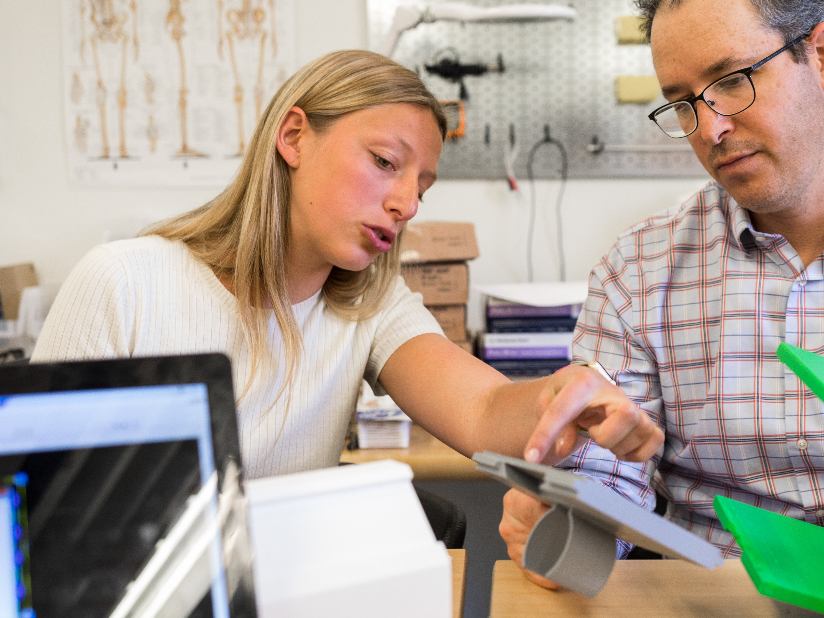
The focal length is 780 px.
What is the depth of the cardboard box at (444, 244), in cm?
199.2
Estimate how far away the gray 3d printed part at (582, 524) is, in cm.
60.6
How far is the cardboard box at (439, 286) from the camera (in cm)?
200.4
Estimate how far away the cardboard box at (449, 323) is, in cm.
200.6
